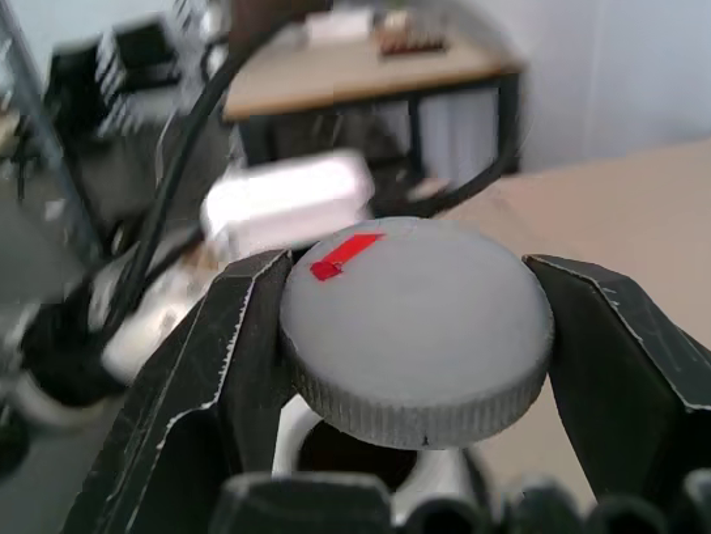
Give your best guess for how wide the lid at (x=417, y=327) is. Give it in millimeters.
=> 45 millimeters
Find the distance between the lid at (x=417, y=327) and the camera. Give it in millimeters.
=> 85 millimeters
